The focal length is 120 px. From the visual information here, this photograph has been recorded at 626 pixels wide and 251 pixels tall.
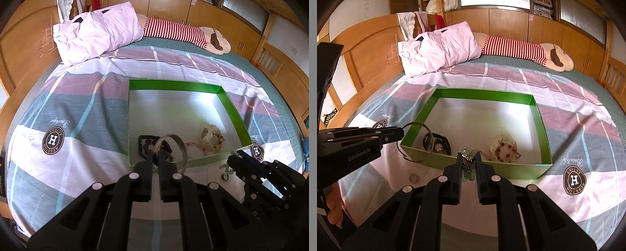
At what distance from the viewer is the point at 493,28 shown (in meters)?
0.851

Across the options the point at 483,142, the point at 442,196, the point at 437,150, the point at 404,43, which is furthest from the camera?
the point at 404,43

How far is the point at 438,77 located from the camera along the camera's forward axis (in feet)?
1.763

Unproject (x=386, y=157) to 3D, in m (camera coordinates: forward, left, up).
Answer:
(0.252, 0.222, -0.085)

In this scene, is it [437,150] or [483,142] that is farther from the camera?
[483,142]

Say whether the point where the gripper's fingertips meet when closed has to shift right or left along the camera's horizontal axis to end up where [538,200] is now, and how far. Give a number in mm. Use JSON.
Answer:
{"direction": "right", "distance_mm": 40}

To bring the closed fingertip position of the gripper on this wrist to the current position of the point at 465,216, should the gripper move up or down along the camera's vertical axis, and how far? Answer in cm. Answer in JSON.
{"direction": "down", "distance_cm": 12.6}

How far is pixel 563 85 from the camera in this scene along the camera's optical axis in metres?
0.487

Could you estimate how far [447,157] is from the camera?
18.1 centimetres

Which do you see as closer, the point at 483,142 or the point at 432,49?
the point at 483,142

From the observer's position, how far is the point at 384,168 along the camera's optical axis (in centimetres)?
23.1

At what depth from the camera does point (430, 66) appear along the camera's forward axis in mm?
592

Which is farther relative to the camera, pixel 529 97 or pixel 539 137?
pixel 529 97

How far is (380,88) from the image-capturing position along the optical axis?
1.705ft

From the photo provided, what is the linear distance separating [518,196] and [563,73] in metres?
1.014

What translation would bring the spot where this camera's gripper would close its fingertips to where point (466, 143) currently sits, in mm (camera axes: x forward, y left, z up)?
(151, 9, -6)

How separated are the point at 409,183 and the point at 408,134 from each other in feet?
0.346

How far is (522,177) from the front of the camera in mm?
199

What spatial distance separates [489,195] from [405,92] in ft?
1.833

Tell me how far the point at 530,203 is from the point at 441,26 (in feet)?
4.306

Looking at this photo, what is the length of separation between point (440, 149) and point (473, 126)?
10.7 cm

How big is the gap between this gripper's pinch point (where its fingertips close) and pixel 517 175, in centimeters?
12.1

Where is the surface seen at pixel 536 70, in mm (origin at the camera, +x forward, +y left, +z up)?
(611, -428, 353)

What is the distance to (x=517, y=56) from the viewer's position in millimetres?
799

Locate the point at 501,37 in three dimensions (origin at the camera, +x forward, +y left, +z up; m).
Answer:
(0.902, -0.320, 0.873)

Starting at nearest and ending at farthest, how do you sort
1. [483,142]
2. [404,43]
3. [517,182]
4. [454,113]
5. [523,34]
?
[517,182], [483,142], [454,113], [404,43], [523,34]

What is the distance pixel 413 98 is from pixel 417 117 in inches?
9.18
